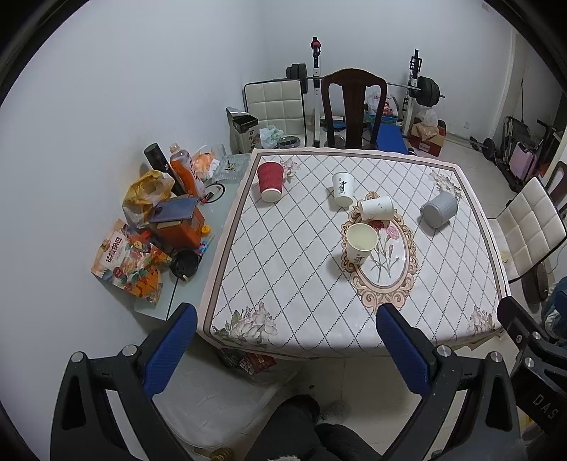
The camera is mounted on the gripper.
Operator: Estimate depth: the point at x=252, y=212.
(A) 26.0 inches (B) 41.8 inches (C) 67.2 inches (D) 108.1 inches
Robot: A
Operator: Compare the point at x=259, y=67 with the point at x=402, y=222: which one is closer to the camera?
(A) the point at x=259, y=67 (B) the point at x=402, y=222
Robot: B
Operator: What distance is the point at x=135, y=198 from the camera at?
(A) 20.3 inches (B) 31.1 inches (C) 47.9 inches (D) 13.2 inches
Robot: A
Operator: I need to know: is the point at x=237, y=400 over 30 inches from the camera?
(A) Yes (B) No
Robot: B
Operator: Measure the point at x=237, y=400 to the point at x=135, y=198, straight line.
(A) 26.1 inches (B) 53.8 inches
Robot: A
Operator: Give the depth of the point at x=141, y=270 relative to the camera.
(A) 33.7 inches (B) 6.1 inches (C) 19.1 inches (D) 10.8 inches
Robot: C
Operator: Find the distance between the point at x=350, y=261 and the camera.
(A) 2.4 inches (B) 10.1 inches (C) 21.0 inches (D) 4.9 inches
Robot: C
